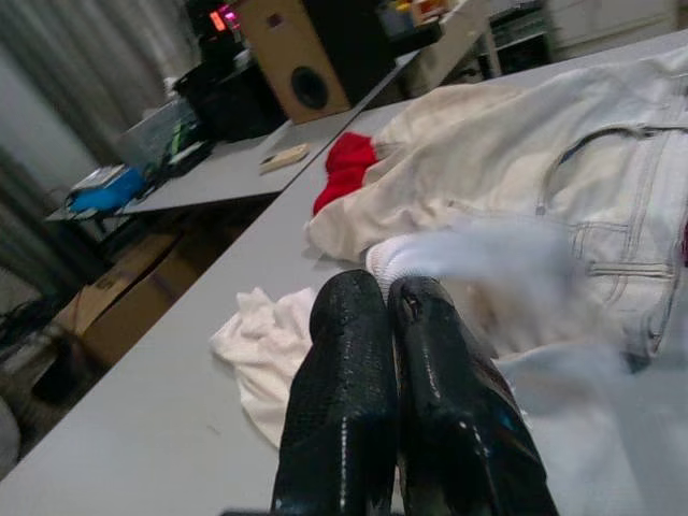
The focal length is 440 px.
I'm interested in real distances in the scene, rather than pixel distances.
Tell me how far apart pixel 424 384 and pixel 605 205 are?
390 millimetres

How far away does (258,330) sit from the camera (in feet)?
1.606

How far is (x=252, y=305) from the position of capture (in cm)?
55.2

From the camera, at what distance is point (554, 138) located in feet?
1.448

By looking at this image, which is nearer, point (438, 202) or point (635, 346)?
point (635, 346)

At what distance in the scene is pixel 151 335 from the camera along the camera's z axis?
0.631 m

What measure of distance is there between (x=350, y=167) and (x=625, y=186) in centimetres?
40.6

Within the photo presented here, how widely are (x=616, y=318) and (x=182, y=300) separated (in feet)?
1.904

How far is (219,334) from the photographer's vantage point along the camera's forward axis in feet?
1.788

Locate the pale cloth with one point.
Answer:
(483, 253)

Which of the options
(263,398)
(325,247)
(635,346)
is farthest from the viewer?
(325,247)

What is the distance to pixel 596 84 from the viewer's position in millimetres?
444

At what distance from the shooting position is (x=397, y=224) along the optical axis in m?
0.470

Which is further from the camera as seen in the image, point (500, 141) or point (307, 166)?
point (307, 166)

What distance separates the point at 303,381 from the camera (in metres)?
0.066

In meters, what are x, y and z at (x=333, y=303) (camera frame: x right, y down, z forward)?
(-0.002, 0.008, 0.080)

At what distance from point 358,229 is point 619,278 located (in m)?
0.258

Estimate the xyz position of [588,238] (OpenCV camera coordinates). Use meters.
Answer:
(0.206, -0.016, 0.372)
